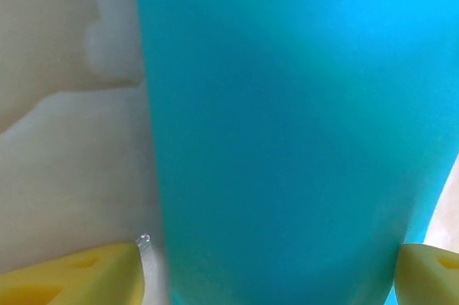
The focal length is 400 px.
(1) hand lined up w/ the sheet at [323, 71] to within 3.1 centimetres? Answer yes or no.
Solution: no
